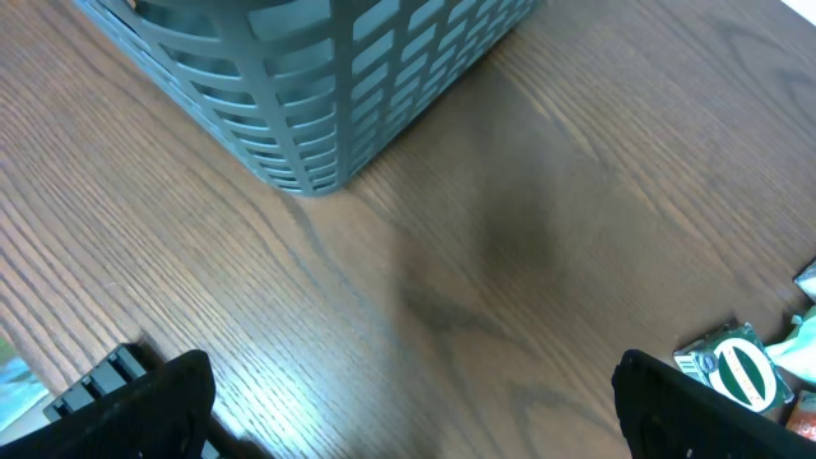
Along the tool axis, the basket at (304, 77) sits beyond the tool tip by 0.108 meters.
The basket lies to the gripper's left.
